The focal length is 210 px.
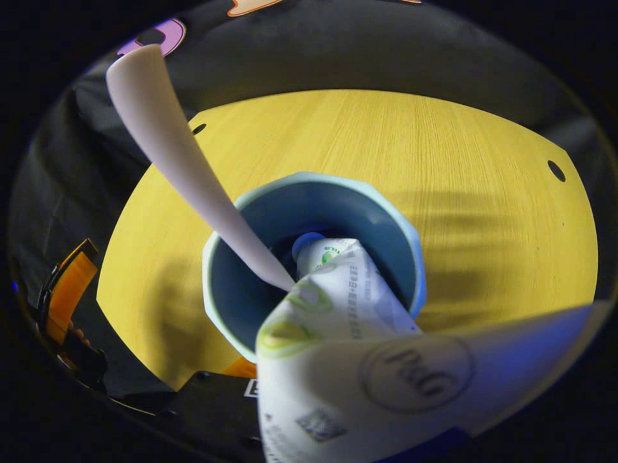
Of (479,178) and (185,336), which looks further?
(185,336)

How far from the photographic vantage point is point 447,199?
20.3 centimetres

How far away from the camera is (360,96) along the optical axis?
12.57 inches

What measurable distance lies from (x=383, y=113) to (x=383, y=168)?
5.77 inches

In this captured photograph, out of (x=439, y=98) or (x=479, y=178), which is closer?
(x=479, y=178)

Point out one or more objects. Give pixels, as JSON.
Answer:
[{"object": "tube", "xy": [350, 322]}, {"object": "cup", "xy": [318, 199]}, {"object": "toothbrush", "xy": [183, 161]}]

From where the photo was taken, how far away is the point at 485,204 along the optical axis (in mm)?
185

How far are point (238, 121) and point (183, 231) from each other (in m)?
0.30

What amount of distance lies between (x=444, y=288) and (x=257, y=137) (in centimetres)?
39.1

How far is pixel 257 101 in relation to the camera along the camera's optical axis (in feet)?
1.35

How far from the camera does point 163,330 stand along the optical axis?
9.63 inches

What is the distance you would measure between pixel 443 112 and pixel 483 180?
0.18m

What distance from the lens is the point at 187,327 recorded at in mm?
235

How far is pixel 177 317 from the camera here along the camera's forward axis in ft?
0.81

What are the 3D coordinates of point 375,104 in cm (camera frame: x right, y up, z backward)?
(11.8, 26.7, -29.8)

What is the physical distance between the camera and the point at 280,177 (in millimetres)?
282

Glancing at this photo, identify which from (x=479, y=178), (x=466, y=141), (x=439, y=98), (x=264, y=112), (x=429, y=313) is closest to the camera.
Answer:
(x=429, y=313)

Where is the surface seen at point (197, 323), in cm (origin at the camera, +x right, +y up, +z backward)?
(-15.8, -14.3, -23.2)
